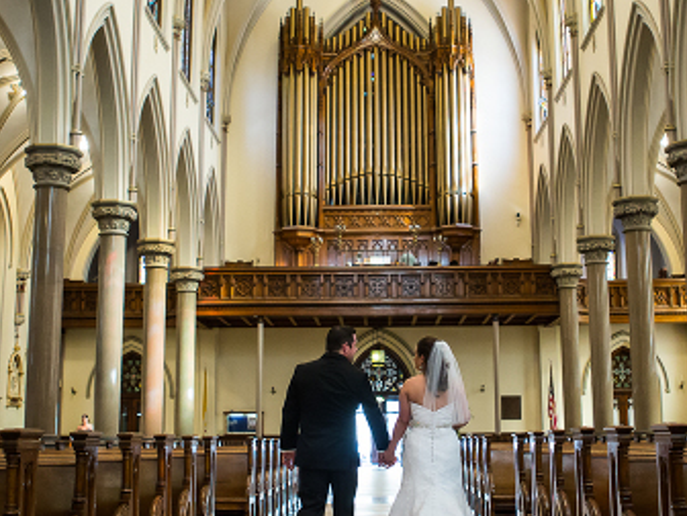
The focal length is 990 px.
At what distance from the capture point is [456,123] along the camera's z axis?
2568cm

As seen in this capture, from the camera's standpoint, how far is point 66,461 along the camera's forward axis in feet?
18.8

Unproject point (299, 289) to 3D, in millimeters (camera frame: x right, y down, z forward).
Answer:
(-975, 705, 22602)

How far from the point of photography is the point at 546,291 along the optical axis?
22.4 meters

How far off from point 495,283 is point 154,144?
8.37 metres

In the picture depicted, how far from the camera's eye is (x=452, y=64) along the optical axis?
25.8 m

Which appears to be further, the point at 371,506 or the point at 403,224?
the point at 403,224

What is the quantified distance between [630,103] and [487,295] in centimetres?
752

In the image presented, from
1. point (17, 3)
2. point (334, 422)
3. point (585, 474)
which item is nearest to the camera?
point (585, 474)

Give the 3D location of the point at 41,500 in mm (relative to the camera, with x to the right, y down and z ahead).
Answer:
(-1595, 1283, 5436)

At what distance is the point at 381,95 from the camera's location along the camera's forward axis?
26.3 m

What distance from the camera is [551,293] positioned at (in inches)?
882

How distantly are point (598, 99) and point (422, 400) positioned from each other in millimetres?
12853

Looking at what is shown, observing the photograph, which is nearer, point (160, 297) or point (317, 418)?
point (317, 418)

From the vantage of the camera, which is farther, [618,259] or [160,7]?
[618,259]

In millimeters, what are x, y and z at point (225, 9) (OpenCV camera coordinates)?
(-3105, -6614, 26397)

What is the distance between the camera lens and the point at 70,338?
85.2 ft

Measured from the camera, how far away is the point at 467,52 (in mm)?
26008

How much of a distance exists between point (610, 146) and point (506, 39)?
9519 mm

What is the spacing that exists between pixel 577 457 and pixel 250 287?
1707cm

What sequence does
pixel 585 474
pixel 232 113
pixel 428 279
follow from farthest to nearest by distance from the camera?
pixel 232 113 > pixel 428 279 > pixel 585 474

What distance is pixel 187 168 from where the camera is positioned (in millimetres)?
21771

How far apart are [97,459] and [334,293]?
16.9 metres
